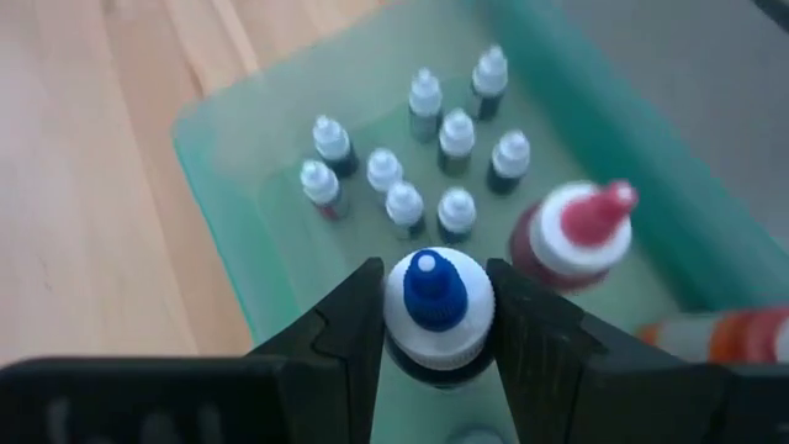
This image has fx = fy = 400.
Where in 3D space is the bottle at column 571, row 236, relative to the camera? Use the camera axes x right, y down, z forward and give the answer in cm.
5.3, 0.4, 11.8
